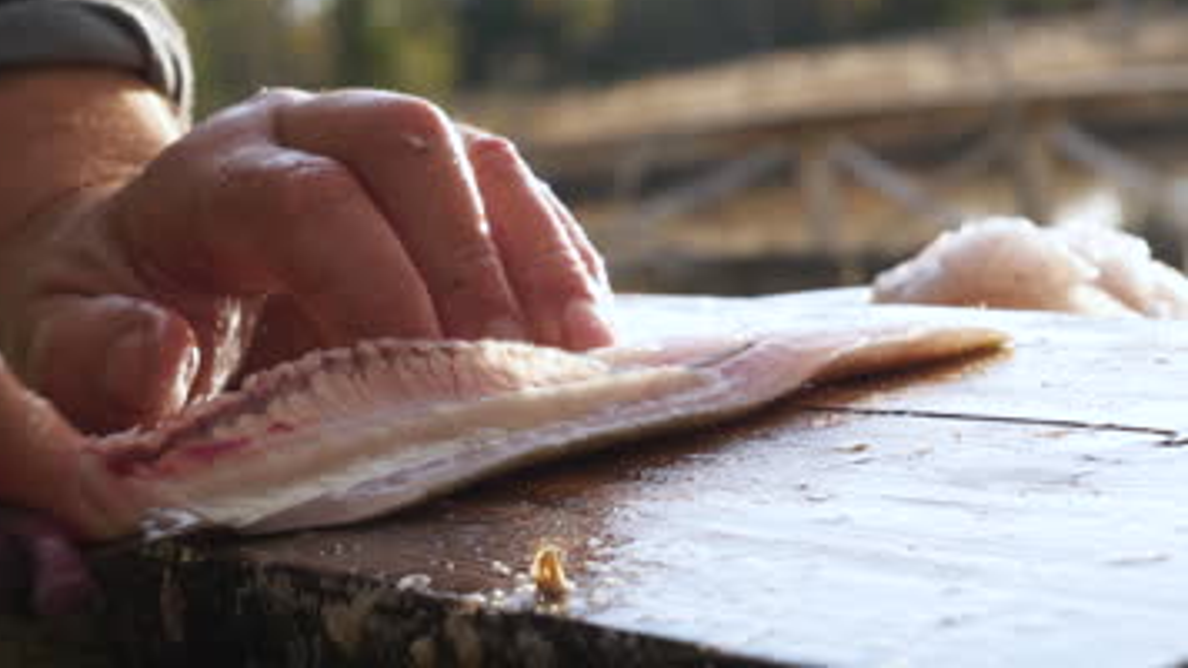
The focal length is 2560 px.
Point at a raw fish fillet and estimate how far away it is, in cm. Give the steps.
Position in the image: (462, 419)
Opposite edges: (121, 479), (996, 332)
Span in the image = √((996 - 121)² + (479 - 332)²) = 887 px
Actual span ≈ 22.0 cm
Depth = focal length × actual span / span in the image = 2560 × 22.0 / 887 = 63.5 cm
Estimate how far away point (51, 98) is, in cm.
84.8
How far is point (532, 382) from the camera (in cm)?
65.3
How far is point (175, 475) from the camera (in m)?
0.615
